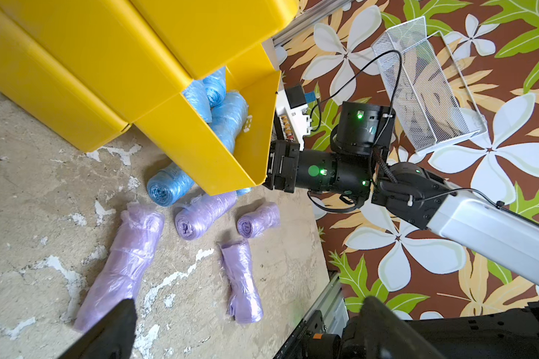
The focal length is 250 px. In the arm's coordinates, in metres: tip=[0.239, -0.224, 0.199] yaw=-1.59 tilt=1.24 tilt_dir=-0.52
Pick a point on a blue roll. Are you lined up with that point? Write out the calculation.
Blue roll: at (194, 93)
Where the gripper would land if lowered vertically: (50, 316)
Offset right in the picture ≈ 0.012 m
Offset up in the picture ≈ 0.160 m
Picture right, in the arm's axes = (cos(yaw), sin(yaw)) = (cos(-1.59), sin(-1.59)) = (-0.019, -1.000)
Picture up, in the arm's axes = (-sin(yaw), cos(yaw)) = (1.000, -0.019)
Move = offset right · picture right + offset up · picture up = 0.012 · (-0.019, -1.000) + 0.160 · (1.000, -0.019) = (0.160, -0.015) m
Goal = tip + move = (0.239, -0.224) + (0.160, -0.015) = (0.399, -0.239) m
Length of the move = √(0.160² + (-0.015)²) = 0.161 m
Lined up (within 0.02 m)? 0.161 ≥ 0.02, so no
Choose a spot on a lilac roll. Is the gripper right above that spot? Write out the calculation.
Lilac roll: at (118, 282)
Where the gripper would land if lowered vertically: (50, 316)
Offset right in the picture ≈ 0.031 m
Offset up in the picture ≈ 0.025 m
Picture right, in the arm's axes = (cos(yaw), sin(yaw)) = (cos(-1.59), sin(-1.59)) = (-0.019, -1.000)
Picture up, in the arm's axes = (-sin(yaw), cos(yaw)) = (1.000, -0.019)
Move = offset right · picture right + offset up · picture up = 0.031 · (-0.019, -1.000) + 0.025 · (1.000, -0.019) = (0.024, -0.031) m
Goal = tip + move = (0.239, -0.224) + (0.024, -0.031) = (0.263, -0.255) m
Length of the move = √(0.024² + (-0.031)²) = 0.039 m
Lined up (within 0.02 m)? 0.039 ≥ 0.02, so no
